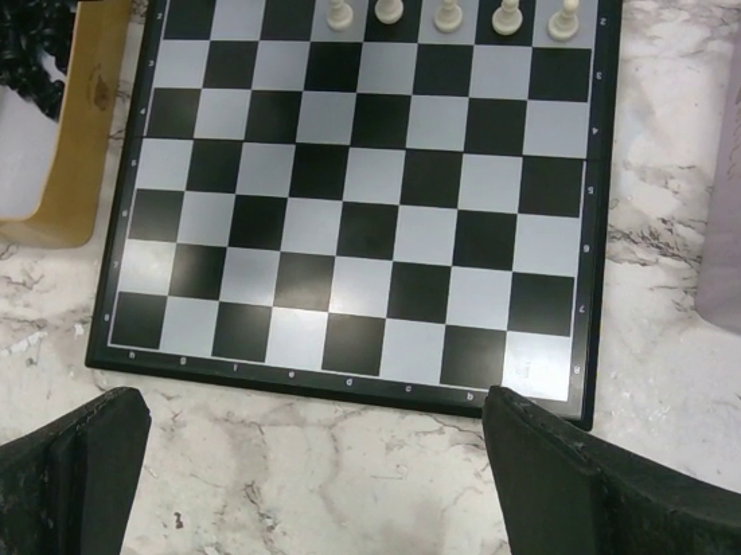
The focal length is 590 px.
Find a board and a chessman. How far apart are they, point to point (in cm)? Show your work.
Board: pixel (359, 225), depth ≈ 32.4 cm
Chessman: pixel (10, 32), depth ≈ 38.0 cm
Gap across the image ≈ 26.6 cm
Depth gap = 38.0 − 32.4 = 5.6 cm
Distance = √(gap across the image² + depth gap²) = √(26.6² + 5.6²) = 27.2 cm
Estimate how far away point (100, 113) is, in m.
0.364
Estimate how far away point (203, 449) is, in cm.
34.0
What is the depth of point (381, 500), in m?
0.319
